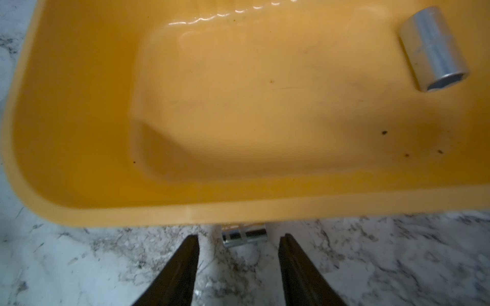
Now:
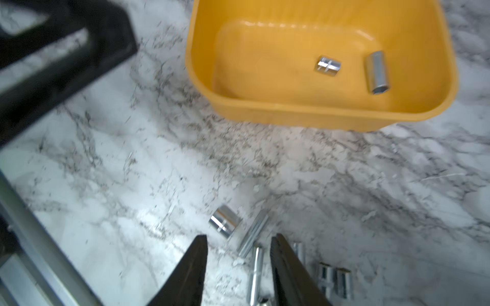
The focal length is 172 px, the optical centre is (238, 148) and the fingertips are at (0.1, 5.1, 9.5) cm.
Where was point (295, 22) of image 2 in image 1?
[257, 2]
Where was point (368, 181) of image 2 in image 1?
[452, 280]
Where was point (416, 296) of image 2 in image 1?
out of view
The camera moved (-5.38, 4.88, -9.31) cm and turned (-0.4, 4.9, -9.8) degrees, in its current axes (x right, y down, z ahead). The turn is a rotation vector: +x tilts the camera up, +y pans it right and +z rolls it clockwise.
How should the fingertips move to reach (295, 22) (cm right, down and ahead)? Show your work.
Same point in image 1: (257, 2)
Lens distortion: small
Corrected for the turn = (257, 2) rotated by (0.4, -4.9, 9.8) degrees = (267, 6)
Shift in x = 267 - 295 = -28 px
Pixels from centre = 267 - 238 = 29 px
Depth = (focal length * move right - pixels from centre * move ahead) / shift = (172 * (-5.38) - 29 * (-9.31)) / (-28) = (-925.36 - (-269.99)) / (-28) = -655.37 / (-28) = 23.4 cm
Right of the camera ~ 7.8 cm
Down from the camera ~ -16.0 cm
Offset = (right, down, depth) - fingertips = (7.8, -16.0, 23.4) - (0.1, 5.1, 9.5) = (7.7, -21.1, 13.9) cm
Between the fingers? no
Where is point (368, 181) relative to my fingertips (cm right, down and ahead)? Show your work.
Same point in image 1: (452, 280)
Lens distortion: small
Corrected for the turn = (452, 280) rotated by (0.4, -4.9, 9.8) degrees = (395, 297)
Shift in y = 297 - 181 = 116 px
Pixels from centre = 297 - 148 = 149 px
Depth = (focal length * move down - pixels from centre * move ahead) / shift = (172 * 4.88 - 149 * (-9.31)) / 116 = (839.36 - (-1387.19)) / 116 = 2226.55 / 116 = 19.2 cm
Right of the camera ~ 14.5 cm
Down from the camera ~ 3.4 cm
Offset = (right, down, depth) - fingertips = (14.5, 3.4, 19.2) - (0.1, 5.1, 9.5) = (14.4, -1.7, 9.7) cm
Between the fingers? no
